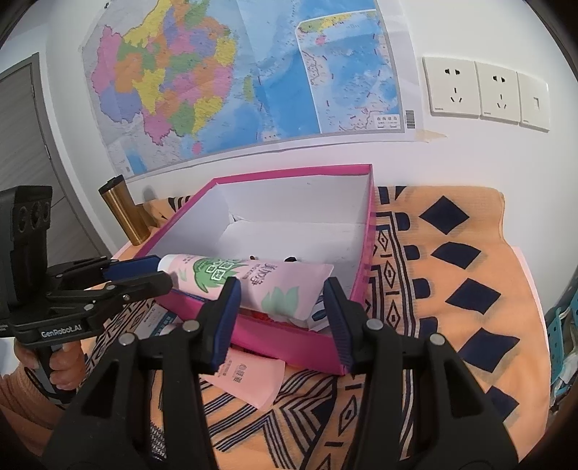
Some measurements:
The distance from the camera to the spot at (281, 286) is 12 centimeters.
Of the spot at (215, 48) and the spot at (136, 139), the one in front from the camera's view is the spot at (215, 48).
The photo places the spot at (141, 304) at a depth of 34 centimeters.
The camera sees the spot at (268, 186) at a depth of 37 centimeters.
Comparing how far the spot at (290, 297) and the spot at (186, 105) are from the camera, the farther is the spot at (186, 105).
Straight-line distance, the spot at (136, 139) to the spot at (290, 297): 65 centimeters.
